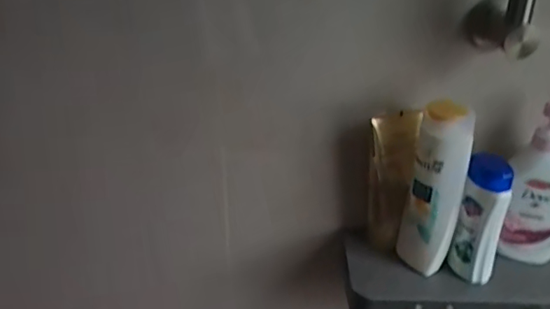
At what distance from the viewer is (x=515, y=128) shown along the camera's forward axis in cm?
65.7

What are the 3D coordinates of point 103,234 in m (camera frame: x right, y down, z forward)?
(-0.308, 0.143, 0.963)

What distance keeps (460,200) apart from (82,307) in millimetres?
762

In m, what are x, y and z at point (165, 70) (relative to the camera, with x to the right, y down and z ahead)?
(-0.118, -0.091, 0.579)

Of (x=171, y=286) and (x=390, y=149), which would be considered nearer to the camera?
(x=390, y=149)

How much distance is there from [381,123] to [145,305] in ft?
2.285

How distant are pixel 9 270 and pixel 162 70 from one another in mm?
296

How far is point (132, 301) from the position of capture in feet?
3.564

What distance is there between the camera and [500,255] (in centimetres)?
68.0

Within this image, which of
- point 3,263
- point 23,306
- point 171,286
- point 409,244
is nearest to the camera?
point 3,263

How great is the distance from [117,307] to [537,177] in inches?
32.55

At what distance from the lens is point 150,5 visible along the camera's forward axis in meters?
0.392

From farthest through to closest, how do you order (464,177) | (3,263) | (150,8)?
(464,177) > (150,8) > (3,263)

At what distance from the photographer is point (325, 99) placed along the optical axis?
871 millimetres

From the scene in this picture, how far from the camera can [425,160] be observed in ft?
1.991

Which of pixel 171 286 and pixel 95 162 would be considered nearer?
pixel 95 162

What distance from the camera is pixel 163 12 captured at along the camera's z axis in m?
0.421

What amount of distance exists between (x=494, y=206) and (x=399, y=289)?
15.7 cm

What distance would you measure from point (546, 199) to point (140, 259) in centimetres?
70.5

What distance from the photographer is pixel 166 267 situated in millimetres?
1043

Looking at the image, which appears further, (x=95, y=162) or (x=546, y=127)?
(x=95, y=162)

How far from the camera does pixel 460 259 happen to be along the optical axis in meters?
0.660

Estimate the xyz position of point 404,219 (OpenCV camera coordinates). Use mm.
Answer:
(165, 84, 688)
